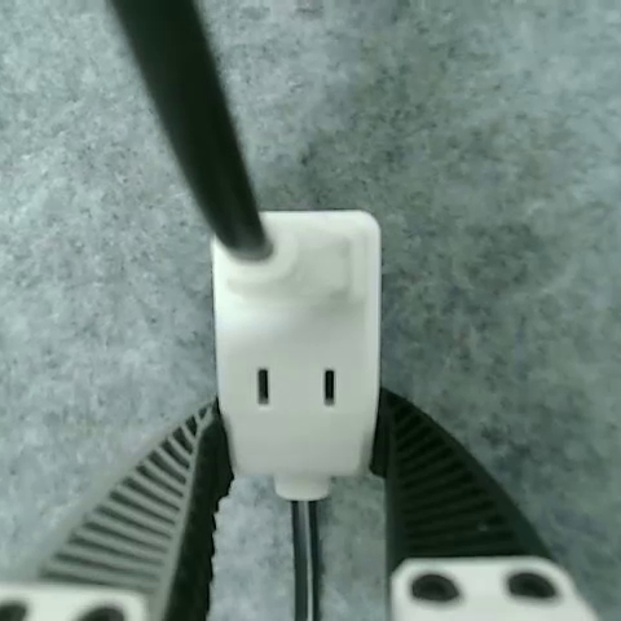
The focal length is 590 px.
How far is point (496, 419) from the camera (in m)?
0.129
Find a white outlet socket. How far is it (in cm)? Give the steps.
Position in the image: (298, 375)
Edge pixels: (216, 356), (379, 356)
Apparent size = 379 - 216 = 163 px
True size ~ 2.9 cm
Distance = focal length * true size / apparent size = 590 * 2.9 / 163 = 10.5 cm
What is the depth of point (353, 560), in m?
0.125
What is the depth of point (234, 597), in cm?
12.7
